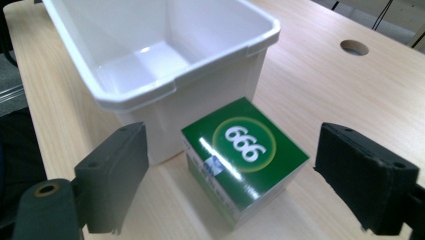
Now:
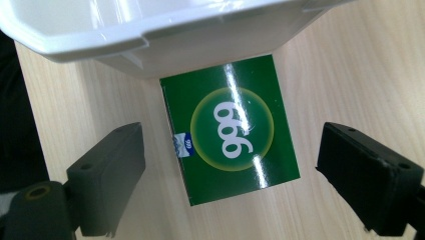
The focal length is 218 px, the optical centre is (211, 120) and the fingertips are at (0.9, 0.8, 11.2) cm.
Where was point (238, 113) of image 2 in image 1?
[243, 131]
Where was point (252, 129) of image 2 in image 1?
[257, 138]
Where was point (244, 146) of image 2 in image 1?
[258, 150]
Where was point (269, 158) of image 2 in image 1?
[280, 152]
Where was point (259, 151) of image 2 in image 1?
[270, 150]
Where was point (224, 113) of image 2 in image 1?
[233, 134]
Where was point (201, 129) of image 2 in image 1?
[222, 149]
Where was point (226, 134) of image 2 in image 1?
[241, 147]
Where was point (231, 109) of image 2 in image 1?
[237, 130]
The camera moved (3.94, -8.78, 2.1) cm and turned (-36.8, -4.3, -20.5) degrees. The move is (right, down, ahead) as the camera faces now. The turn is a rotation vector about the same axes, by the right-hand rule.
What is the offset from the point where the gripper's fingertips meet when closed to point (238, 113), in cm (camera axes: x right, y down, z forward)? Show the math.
In image 1: (243, 131)
Lens distortion: small
With the camera's turn undone = (243, 131) rotated by (36.8, 4.3, 20.5) degrees = (289, -6)
Disparity in y = -6 - 113 = -119 px
Pixels from centre = -6 - 120 = -126 px
Depth = (focal length * move down - pixels from centre * move ahead) / disparity = (218 * (-8.78) - (-126) * 2.1) / (-119) = (-1914.04 - (-264.6)) / (-119) = -1649.44 / (-119) = 13.9 cm
Right of the camera = (x - centre x) * depth / focal length = (238 - 211) * 13.9 / 218 = 1.7 cm
Down from the camera = (y - centre y) * depth / focal length = (113 - 120) * 13.9 / 218 = -0.4 cm
Offset = (right, down, depth) - fingertips = (1.7, -0.4, 13.9) - (0.9, 0.8, 11.2) = (0.8, -1.2, 2.7) cm
Between the fingers? no
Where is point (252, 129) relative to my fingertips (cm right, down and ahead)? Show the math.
In image 1: (257, 138)
Lens distortion: small
With the camera's turn undone = (257, 138) rotated by (36.8, 4.3, 20.5) degrees = (300, 9)
Disparity in y = 9 - 129 = -120 px
Pixels from centre = 9 - 120 = -111 px
Depth = (focal length * move down - pixels from centre * move ahead) / disparity = (218 * (-8.78) - (-111) * 2.1) / (-120) = (-1914.04 - (-233.1)) / (-120) = -1680.94 / (-120) = 14.0 cm
Right of the camera = (x - centre x) * depth / focal length = (252 - 211) * 14.0 / 218 = 2.6 cm
Down from the camera = (y - centre y) * depth / focal length = (129 - 120) * 14.0 / 218 = 0.6 cm
Offset = (right, down, depth) - fingertips = (2.6, 0.6, 14.0) - (0.9, 0.8, 11.2) = (1.7, -0.2, 2.8) cm
Between the fingers? no
